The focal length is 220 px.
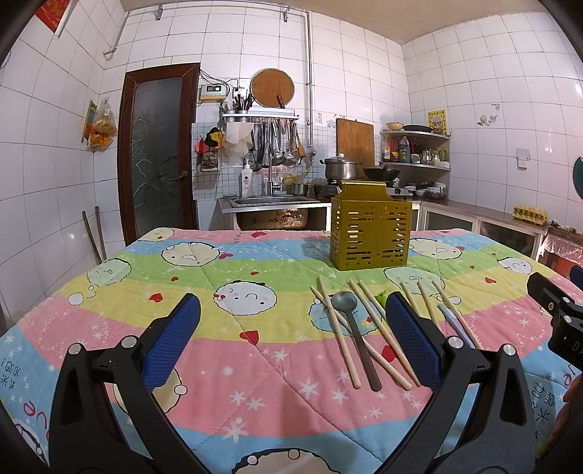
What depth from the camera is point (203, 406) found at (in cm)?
13.5

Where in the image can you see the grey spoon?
[355, 335]

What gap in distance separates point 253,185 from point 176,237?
117.3 cm

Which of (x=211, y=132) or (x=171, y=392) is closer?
(x=171, y=392)

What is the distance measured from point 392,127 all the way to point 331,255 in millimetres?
2011

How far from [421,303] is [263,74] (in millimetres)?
1885

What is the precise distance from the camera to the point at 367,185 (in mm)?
456

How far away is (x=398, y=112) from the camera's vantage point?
205.4 cm

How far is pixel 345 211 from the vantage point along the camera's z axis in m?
0.387

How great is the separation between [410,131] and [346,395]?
2.257 m

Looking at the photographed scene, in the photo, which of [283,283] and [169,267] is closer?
[283,283]

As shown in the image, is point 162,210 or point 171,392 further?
point 162,210

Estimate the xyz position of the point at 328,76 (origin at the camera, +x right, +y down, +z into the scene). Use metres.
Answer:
(0.342, -1.432, 1.697)

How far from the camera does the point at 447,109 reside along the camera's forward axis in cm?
164.7

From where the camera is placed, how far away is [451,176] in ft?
5.901

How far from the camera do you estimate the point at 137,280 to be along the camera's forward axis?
32.4cm

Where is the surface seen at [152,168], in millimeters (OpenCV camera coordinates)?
(-1060, -479, 1428)

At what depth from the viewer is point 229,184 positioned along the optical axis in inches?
65.08
